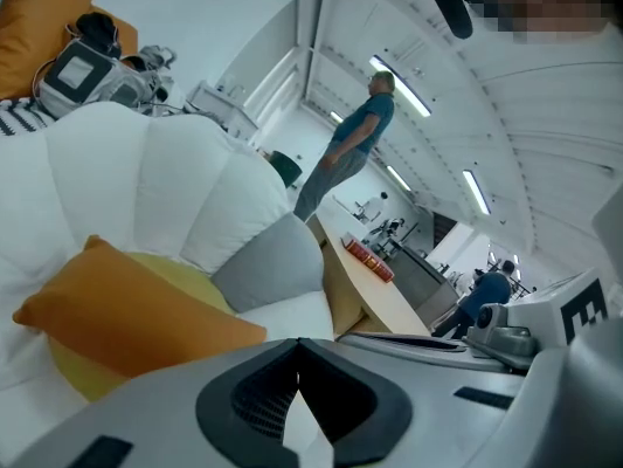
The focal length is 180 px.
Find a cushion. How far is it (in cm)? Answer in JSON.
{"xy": [279, 266], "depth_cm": 47.5}
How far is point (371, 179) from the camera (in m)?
4.549
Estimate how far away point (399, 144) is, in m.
3.751
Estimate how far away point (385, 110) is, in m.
1.042
